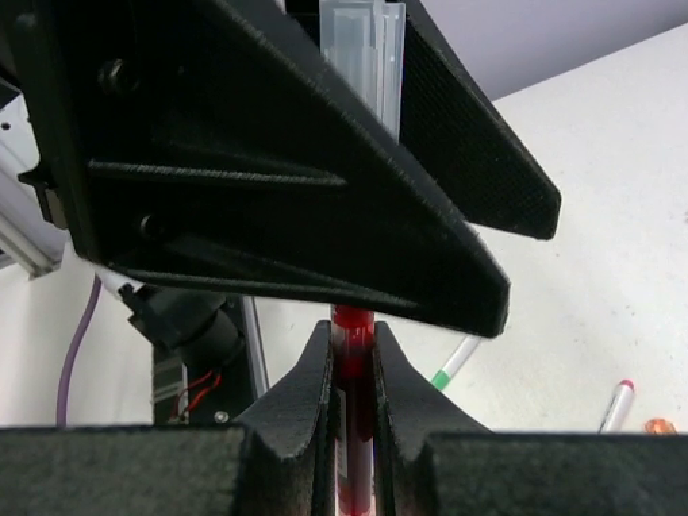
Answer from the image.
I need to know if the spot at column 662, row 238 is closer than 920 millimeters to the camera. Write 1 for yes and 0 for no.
1
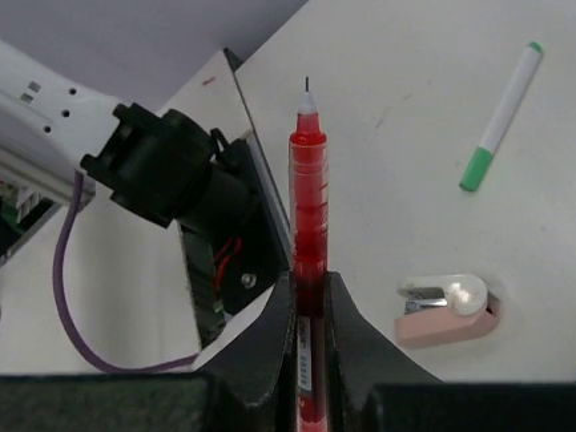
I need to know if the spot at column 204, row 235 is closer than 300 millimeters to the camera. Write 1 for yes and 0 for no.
0
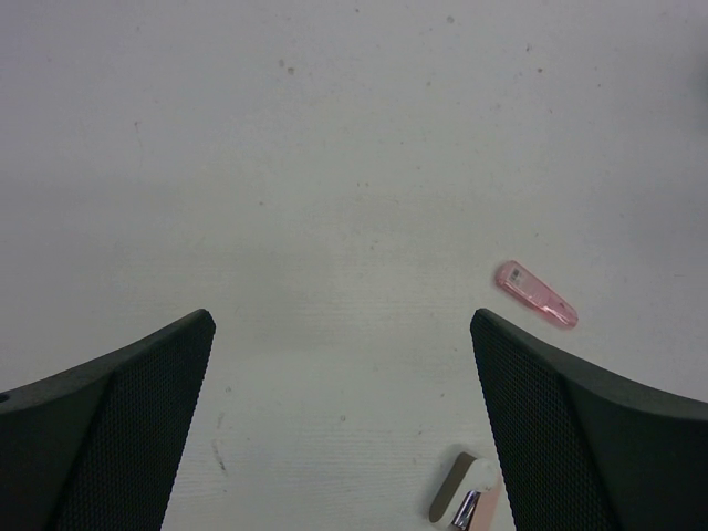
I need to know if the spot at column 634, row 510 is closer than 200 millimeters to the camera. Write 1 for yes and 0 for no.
1
